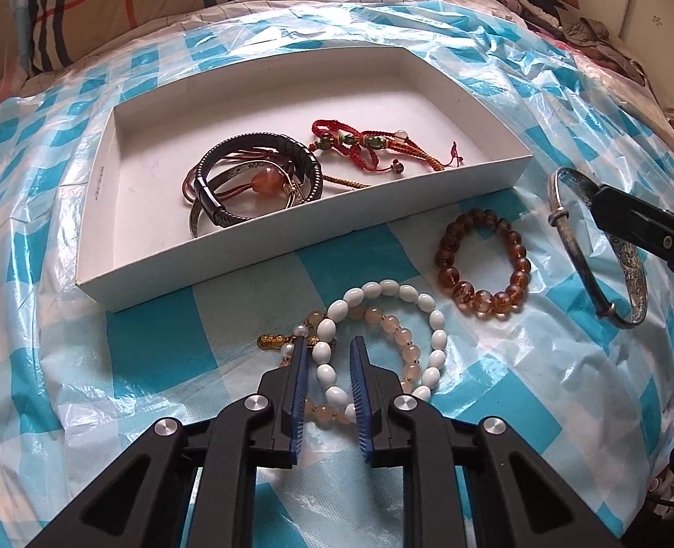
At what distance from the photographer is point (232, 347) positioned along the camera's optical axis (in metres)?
0.124

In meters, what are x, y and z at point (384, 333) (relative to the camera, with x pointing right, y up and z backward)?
(0.022, -0.027, -0.133)

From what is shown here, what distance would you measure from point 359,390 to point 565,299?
13.5 centimetres

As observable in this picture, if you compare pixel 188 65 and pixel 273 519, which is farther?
pixel 188 65

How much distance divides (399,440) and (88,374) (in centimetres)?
14.3

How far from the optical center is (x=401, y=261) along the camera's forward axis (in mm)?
159

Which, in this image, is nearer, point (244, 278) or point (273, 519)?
point (273, 519)

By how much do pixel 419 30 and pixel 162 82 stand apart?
45.3cm

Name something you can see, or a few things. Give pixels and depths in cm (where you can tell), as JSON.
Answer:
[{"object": "black bracelet", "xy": [230, 147]}, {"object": "peach bead bracelet", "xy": [406, 343]}, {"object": "amber bead bracelet", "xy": [483, 266]}, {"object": "gold charm", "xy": [274, 343], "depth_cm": 12.5}, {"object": "white bead bracelet", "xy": [426, 302]}]

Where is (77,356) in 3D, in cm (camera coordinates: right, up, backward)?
(-13.3, -4.4, -10.5)

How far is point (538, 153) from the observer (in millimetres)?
187

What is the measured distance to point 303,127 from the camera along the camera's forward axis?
0.205m

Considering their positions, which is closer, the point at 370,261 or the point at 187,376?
the point at 187,376

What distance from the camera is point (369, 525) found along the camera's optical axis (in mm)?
78

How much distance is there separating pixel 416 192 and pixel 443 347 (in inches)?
3.20

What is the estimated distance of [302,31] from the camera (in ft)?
1.175

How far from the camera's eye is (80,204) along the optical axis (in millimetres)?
154

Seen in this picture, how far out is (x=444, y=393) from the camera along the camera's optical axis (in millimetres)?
115
